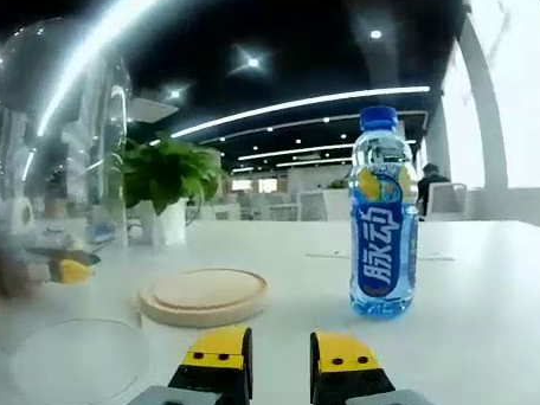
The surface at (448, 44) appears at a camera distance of 2.06 m.
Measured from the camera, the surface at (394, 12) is 1.82 m away.
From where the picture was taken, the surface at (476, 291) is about 0.21 m away.
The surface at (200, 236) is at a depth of 0.81 m.
